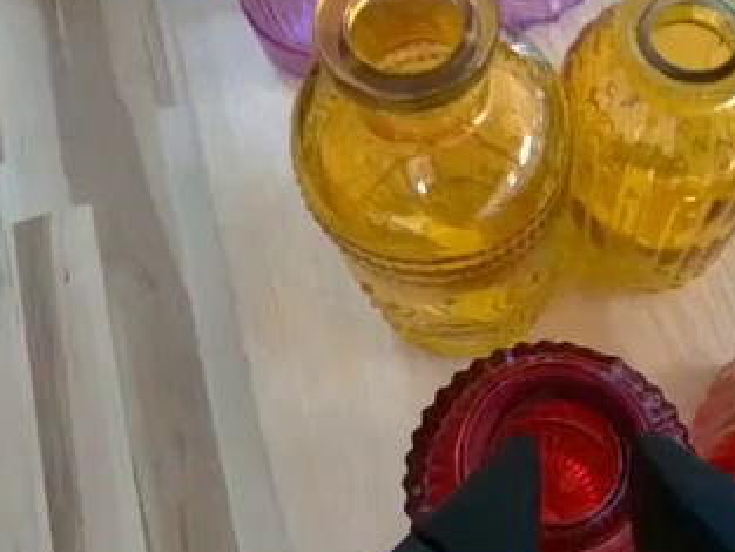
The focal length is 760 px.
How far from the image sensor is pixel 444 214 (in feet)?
0.534

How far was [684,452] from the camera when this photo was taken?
0.091 m

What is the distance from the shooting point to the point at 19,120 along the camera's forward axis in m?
0.496

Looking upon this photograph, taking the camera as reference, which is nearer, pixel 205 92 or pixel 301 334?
pixel 301 334

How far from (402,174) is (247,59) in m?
0.161

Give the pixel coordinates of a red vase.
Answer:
(555,487)

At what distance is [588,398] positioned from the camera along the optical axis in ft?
0.392

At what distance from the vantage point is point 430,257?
0.169 metres

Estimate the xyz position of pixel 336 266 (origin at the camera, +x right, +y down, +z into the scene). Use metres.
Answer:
(-0.009, -0.003, 0.265)

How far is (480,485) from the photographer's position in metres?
0.084

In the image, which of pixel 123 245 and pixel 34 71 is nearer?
pixel 123 245

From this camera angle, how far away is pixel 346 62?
14.3 centimetres

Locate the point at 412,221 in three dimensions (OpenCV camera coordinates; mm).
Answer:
(10, -11, 165)

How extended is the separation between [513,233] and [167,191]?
32.8cm

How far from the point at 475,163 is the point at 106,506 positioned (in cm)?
31.9

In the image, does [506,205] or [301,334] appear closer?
[506,205]

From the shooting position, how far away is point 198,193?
0.458 m
